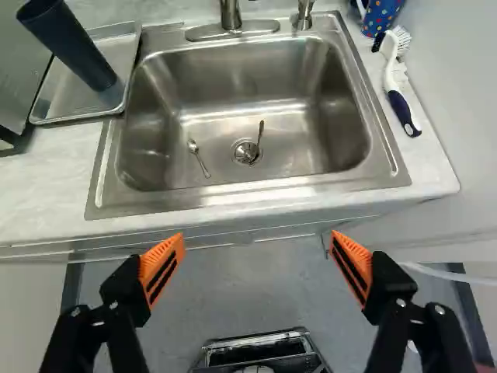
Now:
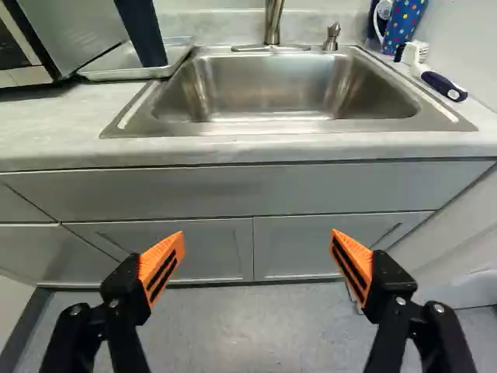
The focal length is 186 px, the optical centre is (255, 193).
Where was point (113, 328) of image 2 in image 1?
on the gripper
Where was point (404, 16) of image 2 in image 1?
out of view
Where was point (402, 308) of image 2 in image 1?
on the gripper
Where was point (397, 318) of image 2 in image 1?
on the gripper
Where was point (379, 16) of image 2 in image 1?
out of view
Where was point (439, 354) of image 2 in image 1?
on the gripper
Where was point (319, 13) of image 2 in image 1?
out of view
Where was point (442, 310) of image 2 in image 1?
on the gripper
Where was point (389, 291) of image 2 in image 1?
on the gripper
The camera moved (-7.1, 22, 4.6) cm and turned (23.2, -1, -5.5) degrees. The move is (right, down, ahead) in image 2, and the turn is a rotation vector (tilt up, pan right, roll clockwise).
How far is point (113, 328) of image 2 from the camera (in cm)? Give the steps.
Match in image 1: it moves with the camera, so can't triangulate
Depth: about 9.0 cm
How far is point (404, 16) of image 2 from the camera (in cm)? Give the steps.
Match in image 1: out of view, so can't triangulate
Depth: about 46.8 cm
